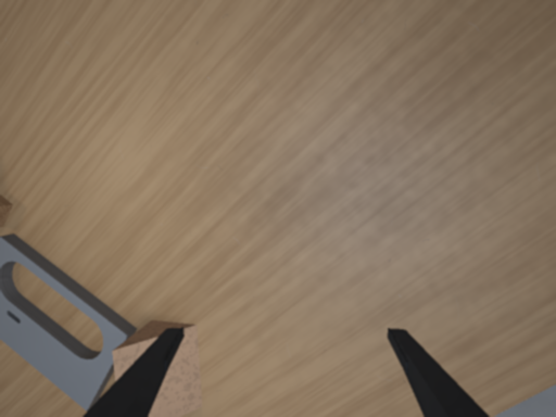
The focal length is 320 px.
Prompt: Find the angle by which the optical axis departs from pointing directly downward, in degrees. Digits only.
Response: 16

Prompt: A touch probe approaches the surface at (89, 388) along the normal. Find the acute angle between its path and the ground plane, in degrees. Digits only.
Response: 90

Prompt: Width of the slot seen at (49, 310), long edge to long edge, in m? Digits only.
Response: 0.045

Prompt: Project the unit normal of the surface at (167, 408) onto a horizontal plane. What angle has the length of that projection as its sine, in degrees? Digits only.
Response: 47

